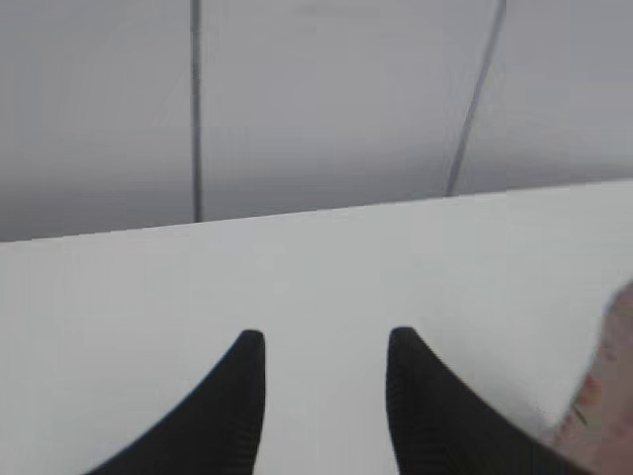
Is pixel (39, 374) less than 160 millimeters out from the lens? No
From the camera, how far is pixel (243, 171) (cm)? Approximately 58.7 centimeters
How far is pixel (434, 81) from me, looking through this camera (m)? Approximately 0.596 meters
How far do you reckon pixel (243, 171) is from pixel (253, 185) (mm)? Approximately 25 millimeters
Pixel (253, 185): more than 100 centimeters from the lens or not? No
